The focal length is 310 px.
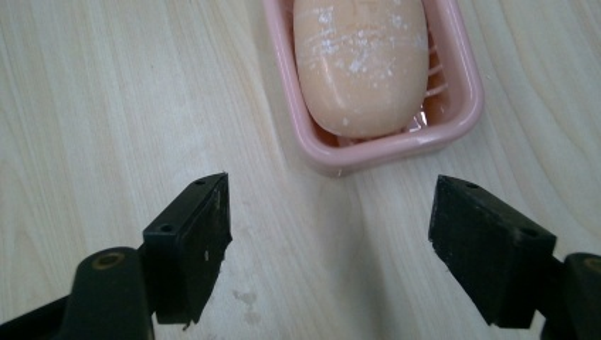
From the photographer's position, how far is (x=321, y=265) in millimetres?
160

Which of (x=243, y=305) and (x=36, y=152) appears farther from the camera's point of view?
(x=36, y=152)

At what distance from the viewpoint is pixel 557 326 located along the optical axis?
6.0cm

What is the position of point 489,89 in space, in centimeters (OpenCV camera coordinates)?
(10.2, -4.3, 16.4)

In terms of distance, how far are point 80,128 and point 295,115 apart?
0.136 m

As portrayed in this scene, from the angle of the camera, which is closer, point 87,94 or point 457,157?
point 457,157

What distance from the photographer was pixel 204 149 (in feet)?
0.567

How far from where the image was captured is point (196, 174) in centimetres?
17.2

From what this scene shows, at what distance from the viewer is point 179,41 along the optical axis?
0.595 feet

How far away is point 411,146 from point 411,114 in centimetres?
1.4

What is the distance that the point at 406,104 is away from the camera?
0.416 feet

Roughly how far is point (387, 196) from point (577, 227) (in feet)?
0.310

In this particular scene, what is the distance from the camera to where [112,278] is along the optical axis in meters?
0.058

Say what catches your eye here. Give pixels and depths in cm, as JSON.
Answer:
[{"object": "bar", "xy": [362, 64], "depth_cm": 12.5}]

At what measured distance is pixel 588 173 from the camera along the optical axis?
0.510 ft

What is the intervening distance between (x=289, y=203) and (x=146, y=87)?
0.357 ft

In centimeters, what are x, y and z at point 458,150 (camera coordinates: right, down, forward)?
(8.3, -1.0, 16.2)

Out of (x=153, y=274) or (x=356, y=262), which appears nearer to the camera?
(x=153, y=274)
